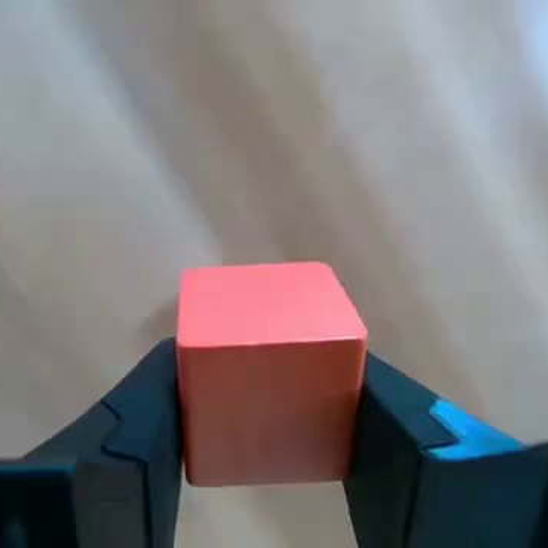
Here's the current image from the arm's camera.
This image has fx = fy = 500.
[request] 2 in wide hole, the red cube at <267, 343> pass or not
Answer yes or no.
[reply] yes
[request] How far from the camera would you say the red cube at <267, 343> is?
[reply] 75 mm
